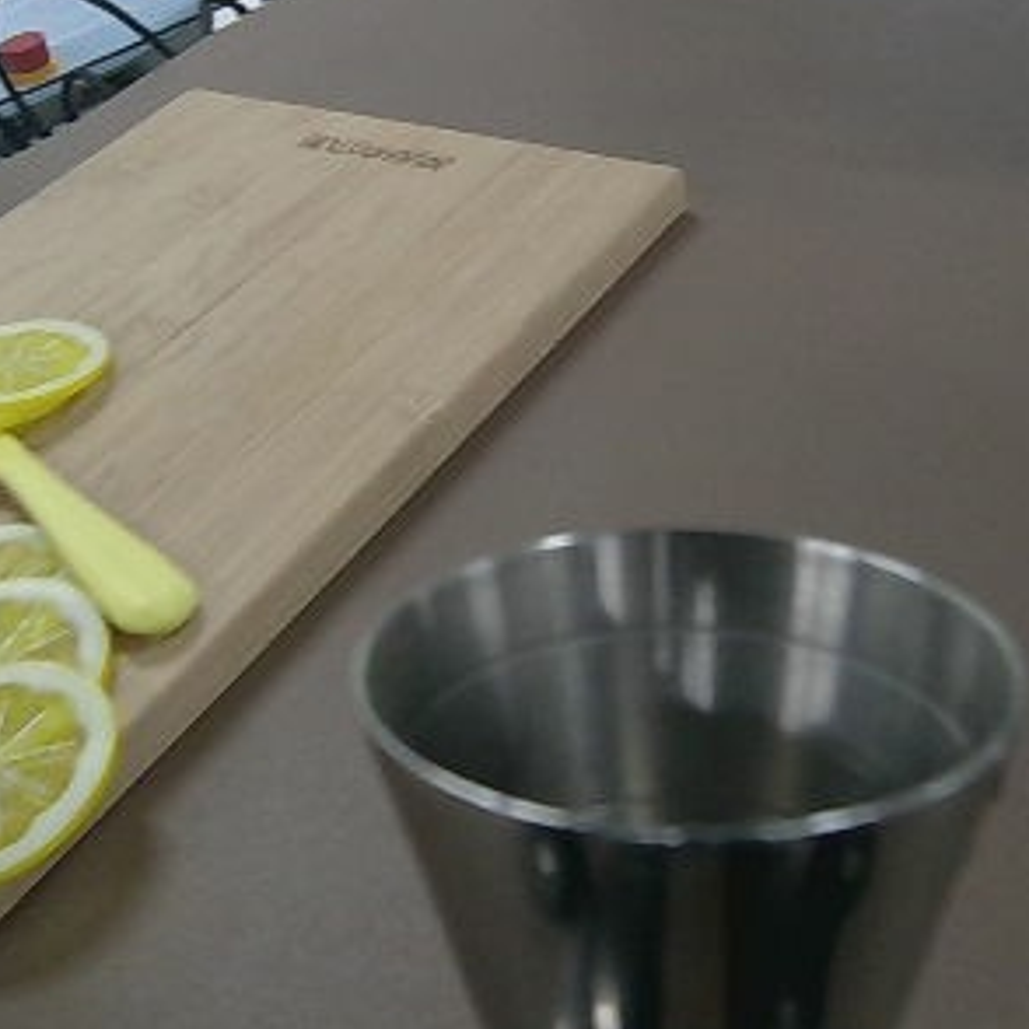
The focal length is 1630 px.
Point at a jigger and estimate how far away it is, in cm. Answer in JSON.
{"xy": [694, 761], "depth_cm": 14.6}
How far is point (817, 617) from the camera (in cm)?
14.1
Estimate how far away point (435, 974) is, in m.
0.337
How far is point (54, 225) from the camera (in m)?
0.600
